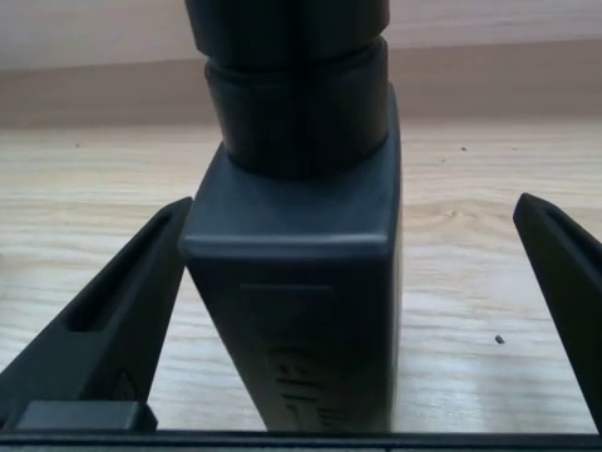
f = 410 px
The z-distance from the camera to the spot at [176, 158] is 28.8cm.
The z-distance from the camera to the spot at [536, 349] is 14.9cm.
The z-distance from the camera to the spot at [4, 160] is 32.7cm.
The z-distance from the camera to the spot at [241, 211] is 6.7cm.
